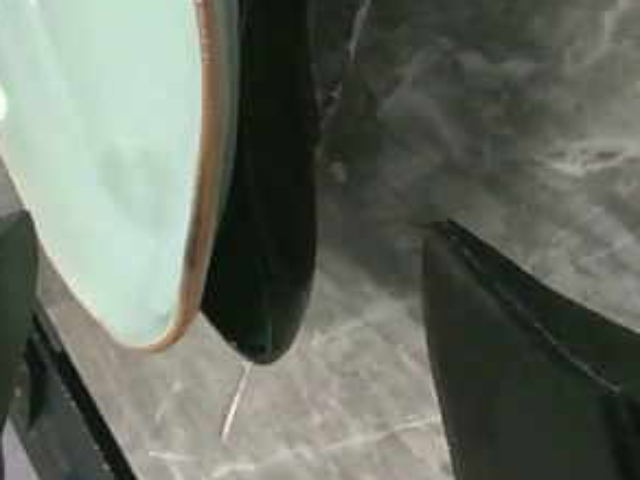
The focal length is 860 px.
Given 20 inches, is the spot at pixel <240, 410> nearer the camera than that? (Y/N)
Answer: Y.
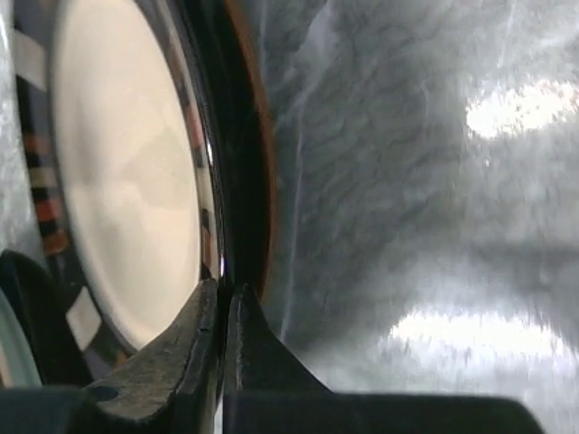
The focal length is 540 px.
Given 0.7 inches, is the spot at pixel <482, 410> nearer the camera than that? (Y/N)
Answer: N.
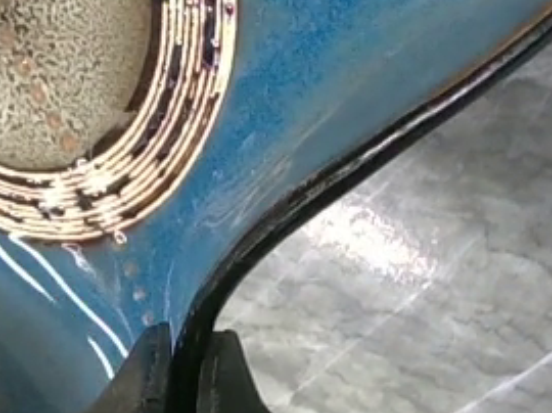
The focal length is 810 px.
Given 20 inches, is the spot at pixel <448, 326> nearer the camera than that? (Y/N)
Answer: Y.
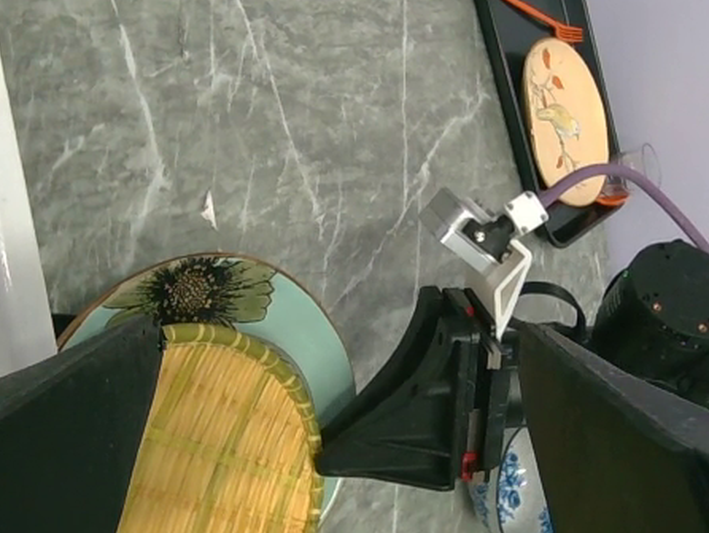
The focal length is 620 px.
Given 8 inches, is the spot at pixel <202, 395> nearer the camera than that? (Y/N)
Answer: N.
